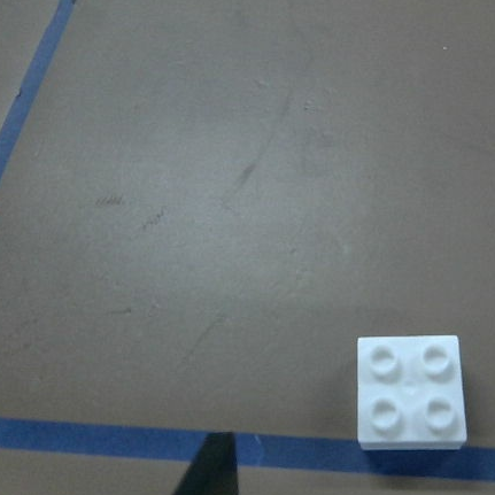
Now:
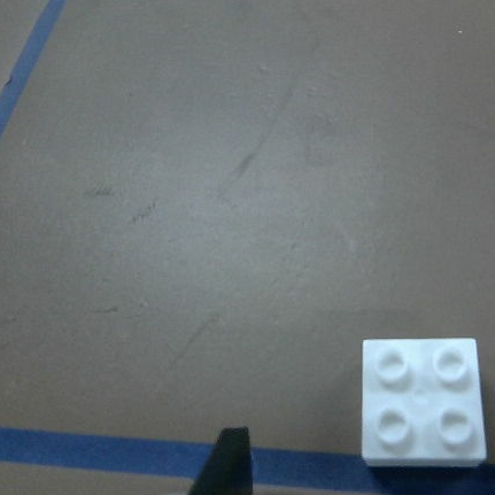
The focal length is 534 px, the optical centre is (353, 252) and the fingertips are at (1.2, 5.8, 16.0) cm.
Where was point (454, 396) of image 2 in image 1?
[439, 387]
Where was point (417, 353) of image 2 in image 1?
[406, 348]
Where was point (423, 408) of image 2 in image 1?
[411, 397]
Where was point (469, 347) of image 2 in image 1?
[452, 343]
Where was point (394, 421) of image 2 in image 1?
[386, 409]
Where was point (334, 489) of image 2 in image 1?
[333, 470]
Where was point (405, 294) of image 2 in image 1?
[395, 295]
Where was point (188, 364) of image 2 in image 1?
[199, 360]
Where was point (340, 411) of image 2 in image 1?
[337, 401]
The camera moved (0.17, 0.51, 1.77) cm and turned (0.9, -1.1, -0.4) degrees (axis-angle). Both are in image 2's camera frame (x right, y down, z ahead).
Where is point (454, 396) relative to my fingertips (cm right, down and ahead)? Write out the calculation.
Same point in image 1: (439, 387)
Lens distortion: small
Without the rotation = (439, 387) rotated by (-0.9, 1.1, 0.4) degrees = (449, 397)
Disparity in x = 449 - 454 = -5 px, too small to triangulate
Estimated depth ≈ 14.2 cm
Right of the camera = (x - centre x) × depth / focal length = (454 - 353) × 14.2 / 534 = 2.7 cm
Down from the camera = (y - centre y) × depth / focal length = (396 - 252) × 14.2 / 534 = 3.8 cm
From the fingertips = (right, down, depth) - fingertips = (2.7, 3.8, 14.2) - (1.2, 5.8, 16.0) = (1.5, -2.0, -1.8) cm
Is that point where the fingertips would close? no
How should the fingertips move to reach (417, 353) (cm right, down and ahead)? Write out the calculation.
Same point in image 1: (406, 348)
Lens distortion: small
Without the rotation = (406, 348) rotated by (-0.9, 1.1, 0.4) degrees = (416, 357)
Disparity in y = 357 - 353 = 4 px, too small to triangulate
Estimated depth ≈ 14.8 cm
Right of the camera = (x - centre x) × depth / focal length = (417 - 353) × 14.8 / 534 = 1.8 cm
Down from the camera = (y - centre y) × depth / focal length = (353 - 252) × 14.8 / 534 = 2.8 cm
From the fingertips = (right, down, depth) - fingertips = (1.8, 2.8, 14.8) - (1.2, 5.8, 16.0) = (0.6, -3.0, -1.2) cm
Is that point where the fingertips would close? no
